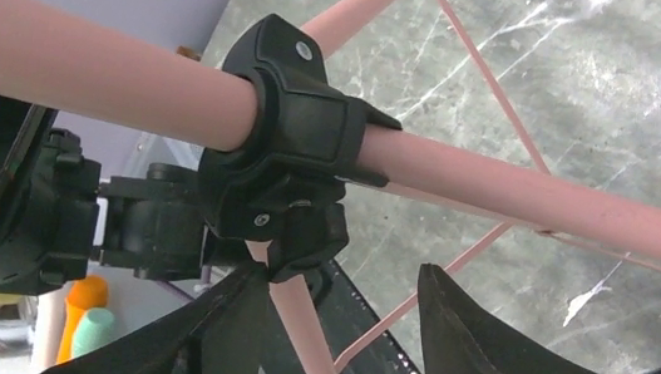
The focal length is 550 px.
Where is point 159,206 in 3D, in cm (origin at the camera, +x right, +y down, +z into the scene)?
(-12.2, 1.4, 39.7)

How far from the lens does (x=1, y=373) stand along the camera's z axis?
817 mm

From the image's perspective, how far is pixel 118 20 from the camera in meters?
0.624

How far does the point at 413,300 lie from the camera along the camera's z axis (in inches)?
15.23

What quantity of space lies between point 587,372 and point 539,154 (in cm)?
28.7

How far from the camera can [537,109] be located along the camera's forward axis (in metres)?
0.345

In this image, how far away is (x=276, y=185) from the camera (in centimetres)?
13.6

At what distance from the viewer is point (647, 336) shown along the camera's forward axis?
0.279 metres

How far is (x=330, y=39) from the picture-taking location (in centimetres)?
21.5

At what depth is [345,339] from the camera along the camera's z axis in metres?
0.428

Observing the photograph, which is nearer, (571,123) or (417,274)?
(571,123)

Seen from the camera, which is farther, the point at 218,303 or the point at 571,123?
the point at 571,123

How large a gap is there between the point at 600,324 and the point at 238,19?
1.581 feet

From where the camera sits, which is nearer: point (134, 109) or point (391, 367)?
point (134, 109)

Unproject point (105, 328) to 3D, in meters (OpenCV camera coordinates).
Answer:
(-0.274, 0.173, 0.676)

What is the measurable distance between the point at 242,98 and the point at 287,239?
0.038 meters

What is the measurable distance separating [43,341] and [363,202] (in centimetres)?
60.2

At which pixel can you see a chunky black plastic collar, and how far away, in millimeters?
(285, 144), 130 millimeters
